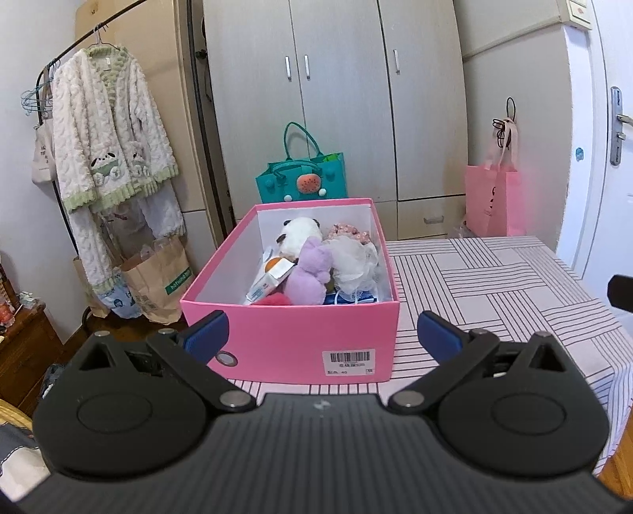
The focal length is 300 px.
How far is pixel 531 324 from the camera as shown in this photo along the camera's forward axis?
0.315m

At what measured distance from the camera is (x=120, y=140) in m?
0.897

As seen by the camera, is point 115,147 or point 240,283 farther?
point 115,147

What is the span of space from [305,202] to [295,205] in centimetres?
1.8

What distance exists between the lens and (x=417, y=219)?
4.211 ft

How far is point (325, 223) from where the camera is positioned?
509 millimetres

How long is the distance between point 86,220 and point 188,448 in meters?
1.122

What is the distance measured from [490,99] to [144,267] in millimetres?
1539

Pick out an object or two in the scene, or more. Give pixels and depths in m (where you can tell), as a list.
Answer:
- teal bag (303, 184): 0.968 m
- white panda plush (298, 233)
- pink box (285, 340): 0.260 m
- floral pink cloth (349, 231)
- paper bag (158, 272): 1.123 m
- striped table (495, 284): 0.409 m

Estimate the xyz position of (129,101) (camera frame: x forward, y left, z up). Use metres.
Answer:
(0.914, 0.776, 0.581)

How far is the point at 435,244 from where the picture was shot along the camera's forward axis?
1.807ft

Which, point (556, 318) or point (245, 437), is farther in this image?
point (556, 318)

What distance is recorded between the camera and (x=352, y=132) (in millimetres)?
1112

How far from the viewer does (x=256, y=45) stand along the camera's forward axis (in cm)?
94.4

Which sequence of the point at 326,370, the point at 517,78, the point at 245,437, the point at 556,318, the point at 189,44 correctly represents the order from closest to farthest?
the point at 245,437 < the point at 326,370 < the point at 556,318 < the point at 517,78 < the point at 189,44

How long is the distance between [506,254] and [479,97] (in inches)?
33.57

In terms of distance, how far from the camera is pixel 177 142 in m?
1.190

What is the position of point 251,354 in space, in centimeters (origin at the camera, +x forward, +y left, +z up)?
(27.5, 6.8, -11.1)
